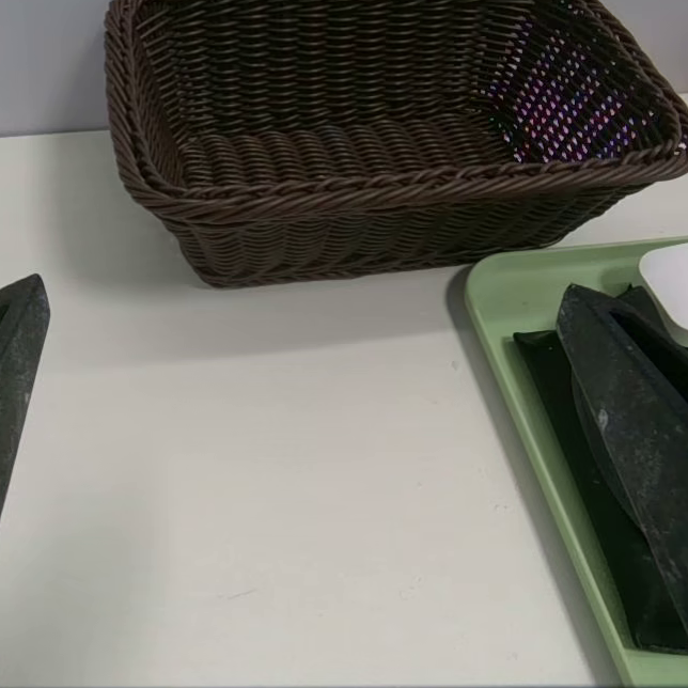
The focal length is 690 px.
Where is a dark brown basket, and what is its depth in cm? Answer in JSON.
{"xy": [384, 119], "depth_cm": 49.3}
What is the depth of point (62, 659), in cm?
28.3
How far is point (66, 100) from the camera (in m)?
0.479
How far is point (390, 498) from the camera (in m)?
0.328
